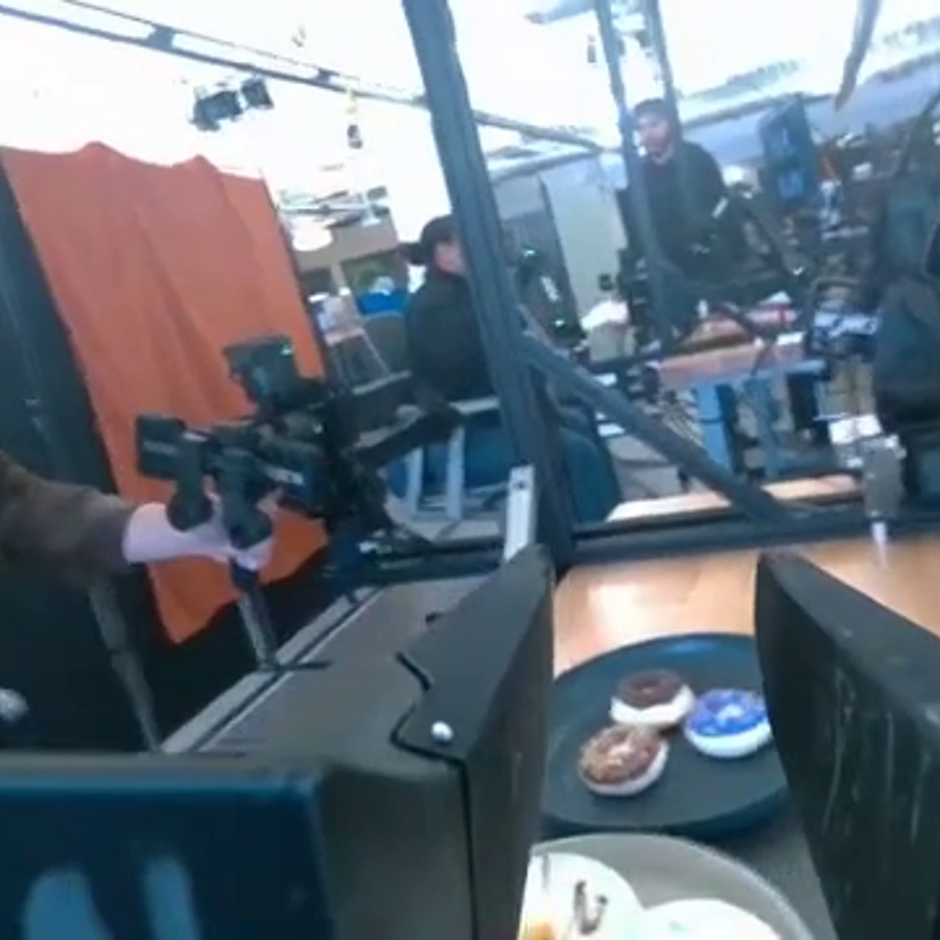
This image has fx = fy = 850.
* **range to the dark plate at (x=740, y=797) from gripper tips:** 36.7 cm.
